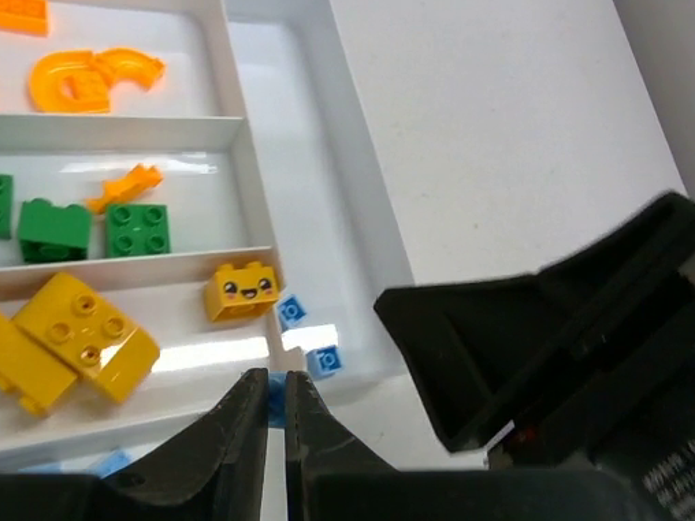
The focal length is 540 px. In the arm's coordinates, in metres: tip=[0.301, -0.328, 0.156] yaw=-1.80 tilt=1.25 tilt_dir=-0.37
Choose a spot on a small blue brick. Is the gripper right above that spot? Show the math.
Small blue brick: at (324, 363)
Going straight down, the gripper lands at: (189, 441)
Gap right in the picture ≈ 0.073 m
Gap up in the picture ≈ 0.045 m
Picture right, in the arm's axes = (cos(yaw), sin(yaw)) = (cos(-1.80), sin(-1.80)) = (-0.227, -0.974)
Picture up, in the arm's axes = (-sin(yaw), cos(yaw)) = (0.974, -0.227)
Move = gap right * picture right + gap up * picture up = 0.073 * (-0.227, -0.974) + 0.045 * (0.974, -0.227) = (0.027, -0.081) m
New position = tip + move = (0.301, -0.328) + (0.027, -0.081) = (0.328, -0.409) m
Length of the move = sqrt(0.027^2 + (-0.081)^2) = 0.085 m
Lined up (within 0.02 m)? 0.085 >= 0.02, so no
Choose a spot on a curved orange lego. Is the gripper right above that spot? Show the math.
Curved orange lego: at (127, 63)
Going straight down, the gripper lands at: (189, 441)
Gap right in the picture ≈ -0.053 m
Gap up in the picture ≈ 0.213 m
Picture right, in the arm's axes = (cos(yaw), sin(yaw)) = (cos(-1.80), sin(-1.80)) = (-0.227, -0.974)
Picture up, in the arm's axes = (-sin(yaw), cos(yaw)) = (0.974, -0.227)
Move = gap right * picture right + gap up * picture up = -0.053 * (-0.227, -0.974) + 0.213 * (0.974, -0.227) = (0.219, 0.003) m
New position = tip + move = (0.301, -0.328) + (0.219, 0.003) = (0.520, -0.325) m
Length of the move = sqrt(0.219^2 + 0.003^2) = 0.219 m
Lined up (within 0.02 m)? 0.219 >= 0.02, so no
